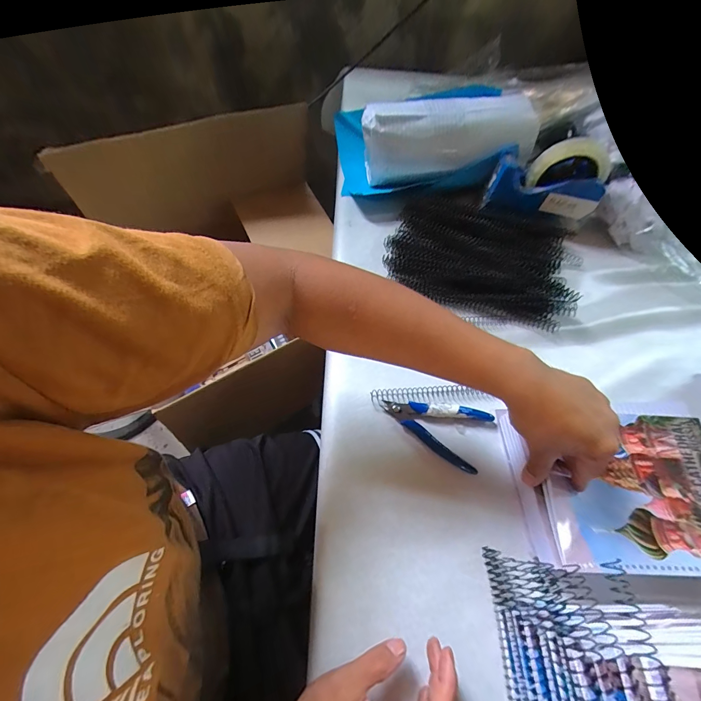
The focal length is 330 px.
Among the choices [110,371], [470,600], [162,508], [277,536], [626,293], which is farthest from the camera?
[626,293]

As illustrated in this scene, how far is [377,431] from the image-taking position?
36.8 cm

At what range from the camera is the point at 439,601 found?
304mm

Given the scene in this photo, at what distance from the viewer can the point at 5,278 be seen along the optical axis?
0.401 ft

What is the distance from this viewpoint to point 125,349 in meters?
0.161

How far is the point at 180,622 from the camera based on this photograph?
24.9 cm

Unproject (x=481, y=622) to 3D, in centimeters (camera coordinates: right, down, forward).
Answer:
(11.8, 24.5, 29.8)

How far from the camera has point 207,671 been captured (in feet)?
1.050

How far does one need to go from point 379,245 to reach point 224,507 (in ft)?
1.362

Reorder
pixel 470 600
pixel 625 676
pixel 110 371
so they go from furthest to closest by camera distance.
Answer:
pixel 470 600 → pixel 625 676 → pixel 110 371

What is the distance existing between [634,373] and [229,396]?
0.562 m

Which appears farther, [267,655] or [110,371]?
[267,655]

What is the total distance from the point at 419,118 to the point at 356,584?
572 mm

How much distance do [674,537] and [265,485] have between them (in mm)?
450

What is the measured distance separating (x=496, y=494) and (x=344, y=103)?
0.753 m

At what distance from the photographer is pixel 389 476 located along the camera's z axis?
348 millimetres

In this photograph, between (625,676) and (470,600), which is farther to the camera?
(470,600)

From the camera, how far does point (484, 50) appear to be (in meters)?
0.611

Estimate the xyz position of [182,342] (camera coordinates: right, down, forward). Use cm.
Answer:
(-9.2, -0.4, 18.2)

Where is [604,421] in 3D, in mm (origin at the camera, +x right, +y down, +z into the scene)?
(198, 55, 259)

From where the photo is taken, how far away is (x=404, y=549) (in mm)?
319

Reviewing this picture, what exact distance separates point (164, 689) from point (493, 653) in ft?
0.849
